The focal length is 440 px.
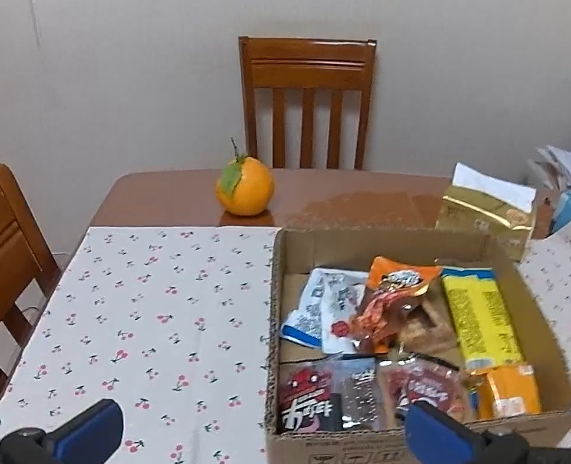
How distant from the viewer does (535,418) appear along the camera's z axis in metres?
0.257

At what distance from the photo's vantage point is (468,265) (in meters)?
0.474

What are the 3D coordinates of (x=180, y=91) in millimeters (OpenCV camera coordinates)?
(-316, -442, 1285)

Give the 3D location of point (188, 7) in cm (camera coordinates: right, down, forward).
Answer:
(-26.7, -66.2, 113.7)

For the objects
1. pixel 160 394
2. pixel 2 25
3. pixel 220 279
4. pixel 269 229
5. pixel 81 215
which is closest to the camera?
pixel 160 394

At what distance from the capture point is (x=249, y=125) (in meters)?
1.256

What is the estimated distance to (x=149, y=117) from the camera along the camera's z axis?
52.27 inches

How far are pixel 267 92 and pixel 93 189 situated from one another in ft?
2.346

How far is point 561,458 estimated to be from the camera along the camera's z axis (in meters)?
0.072

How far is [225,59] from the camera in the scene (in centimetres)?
123.2

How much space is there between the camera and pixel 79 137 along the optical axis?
1354 mm

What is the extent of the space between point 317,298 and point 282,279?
51 millimetres

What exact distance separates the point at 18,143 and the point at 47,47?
1.253ft

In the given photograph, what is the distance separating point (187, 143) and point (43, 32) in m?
0.622

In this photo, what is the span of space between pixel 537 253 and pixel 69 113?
54.05 inches

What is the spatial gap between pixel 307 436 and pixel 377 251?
0.262 meters

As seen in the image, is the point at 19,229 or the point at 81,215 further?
the point at 81,215

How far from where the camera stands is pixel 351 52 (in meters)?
1.166

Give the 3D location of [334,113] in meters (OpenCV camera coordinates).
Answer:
(0.145, -0.354, 1.270)

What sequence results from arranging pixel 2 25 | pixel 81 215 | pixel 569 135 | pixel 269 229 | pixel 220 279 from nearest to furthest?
pixel 220 279 → pixel 269 229 → pixel 2 25 → pixel 569 135 → pixel 81 215

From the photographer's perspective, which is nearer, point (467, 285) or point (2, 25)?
point (467, 285)

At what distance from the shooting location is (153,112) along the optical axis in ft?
4.317

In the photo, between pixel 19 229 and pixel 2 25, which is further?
pixel 2 25
